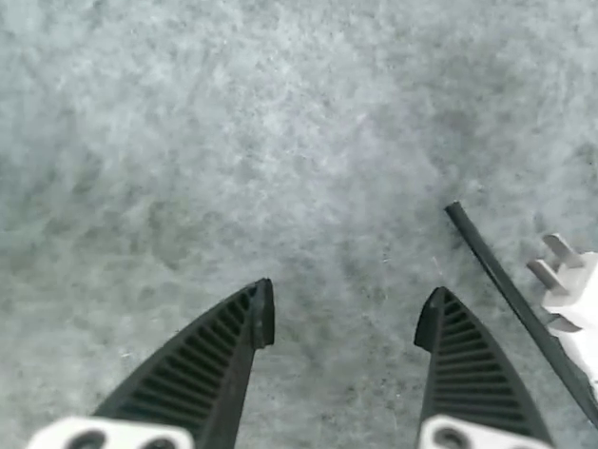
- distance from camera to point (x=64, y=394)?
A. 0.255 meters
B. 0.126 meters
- B
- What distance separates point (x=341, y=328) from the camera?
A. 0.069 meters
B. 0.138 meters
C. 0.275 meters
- B
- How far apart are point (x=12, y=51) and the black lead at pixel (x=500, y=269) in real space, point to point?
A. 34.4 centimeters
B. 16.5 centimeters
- B
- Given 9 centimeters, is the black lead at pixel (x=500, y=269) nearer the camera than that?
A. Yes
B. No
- B
